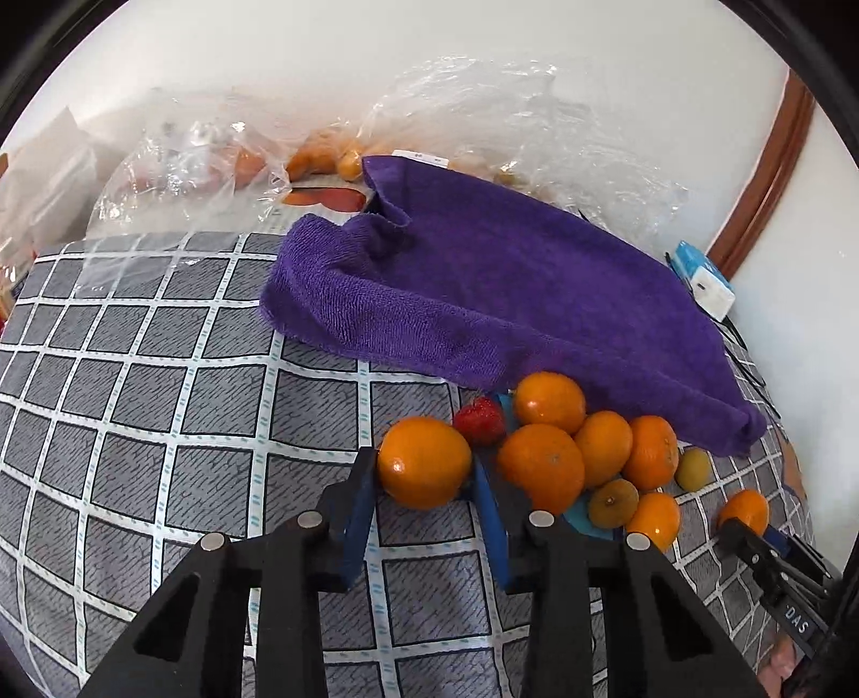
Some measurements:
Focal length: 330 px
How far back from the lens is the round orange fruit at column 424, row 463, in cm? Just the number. 10.7
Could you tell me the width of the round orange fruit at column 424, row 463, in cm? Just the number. 3.2
